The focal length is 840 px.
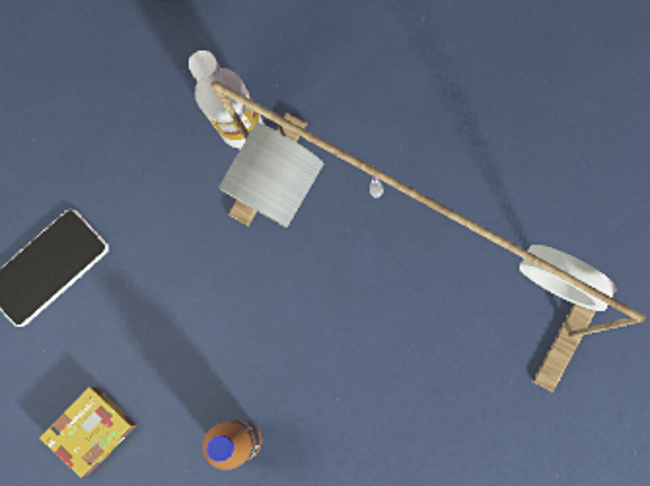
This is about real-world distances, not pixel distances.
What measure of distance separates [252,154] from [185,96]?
34.0 centimetres

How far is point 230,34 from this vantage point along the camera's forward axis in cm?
121.0

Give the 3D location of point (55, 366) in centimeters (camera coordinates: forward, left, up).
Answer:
(115.8, 35.4, -16.6)

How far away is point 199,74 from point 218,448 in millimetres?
424

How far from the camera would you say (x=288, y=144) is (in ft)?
2.923

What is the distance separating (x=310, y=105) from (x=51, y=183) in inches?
14.27

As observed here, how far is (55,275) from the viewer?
1.168m

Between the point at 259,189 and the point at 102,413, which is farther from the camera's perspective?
the point at 102,413

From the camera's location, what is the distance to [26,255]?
117.6cm

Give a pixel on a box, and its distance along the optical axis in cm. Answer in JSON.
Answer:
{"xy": [88, 430], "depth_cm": 111.2}

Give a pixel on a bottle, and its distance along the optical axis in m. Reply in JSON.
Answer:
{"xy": [211, 102], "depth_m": 1.024}

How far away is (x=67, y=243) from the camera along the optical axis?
1.174 m

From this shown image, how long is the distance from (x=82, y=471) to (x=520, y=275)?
2.060ft

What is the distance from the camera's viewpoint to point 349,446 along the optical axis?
110.8cm

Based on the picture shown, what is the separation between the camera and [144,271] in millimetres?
1168

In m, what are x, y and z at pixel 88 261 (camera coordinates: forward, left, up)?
(1.168, 0.311, -0.027)

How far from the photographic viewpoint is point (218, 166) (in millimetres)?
1182

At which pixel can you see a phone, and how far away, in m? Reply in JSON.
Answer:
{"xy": [45, 267], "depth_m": 1.171}
